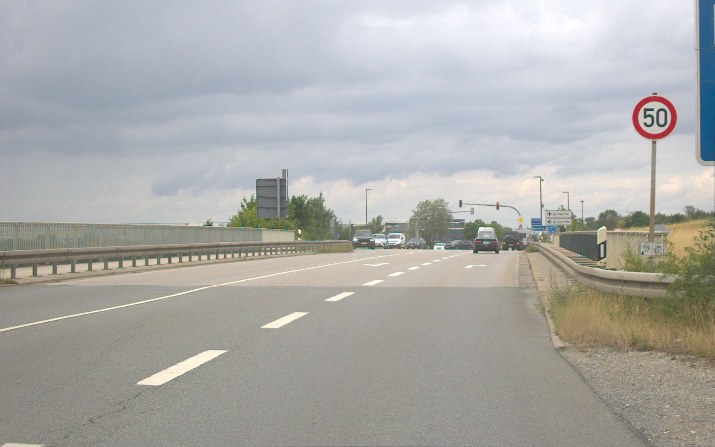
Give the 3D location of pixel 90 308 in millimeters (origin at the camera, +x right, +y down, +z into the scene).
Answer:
(-4199, 1413, 20262)

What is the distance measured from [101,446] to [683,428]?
4.23 meters

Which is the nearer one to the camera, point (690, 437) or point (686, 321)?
point (690, 437)

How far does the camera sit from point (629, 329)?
47.8 feet

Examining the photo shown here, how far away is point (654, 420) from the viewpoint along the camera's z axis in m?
9.85

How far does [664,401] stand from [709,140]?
6.58 metres

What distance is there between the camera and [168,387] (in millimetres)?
11158

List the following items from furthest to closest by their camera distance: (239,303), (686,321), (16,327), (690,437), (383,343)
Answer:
(239,303), (16,327), (383,343), (686,321), (690,437)

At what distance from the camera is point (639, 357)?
13339 millimetres

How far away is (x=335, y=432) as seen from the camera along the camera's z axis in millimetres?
8823

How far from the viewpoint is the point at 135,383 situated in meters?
11.4

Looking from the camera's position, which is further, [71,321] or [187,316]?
[187,316]

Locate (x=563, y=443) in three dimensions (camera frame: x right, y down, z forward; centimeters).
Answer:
(138, 148, 849)

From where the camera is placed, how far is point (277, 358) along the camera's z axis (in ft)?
44.0

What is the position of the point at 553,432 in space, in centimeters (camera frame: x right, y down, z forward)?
(138, 148, 890)

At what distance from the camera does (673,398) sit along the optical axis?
1084cm

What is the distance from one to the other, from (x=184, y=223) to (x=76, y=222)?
12.6 m

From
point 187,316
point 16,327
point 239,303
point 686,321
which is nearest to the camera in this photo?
point 686,321

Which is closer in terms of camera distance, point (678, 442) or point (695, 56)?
point (678, 442)

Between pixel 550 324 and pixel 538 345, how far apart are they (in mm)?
2833

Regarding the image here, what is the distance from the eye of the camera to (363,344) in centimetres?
1494

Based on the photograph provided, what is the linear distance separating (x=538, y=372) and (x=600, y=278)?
6.87 meters

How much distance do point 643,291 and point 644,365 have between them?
3.56 m
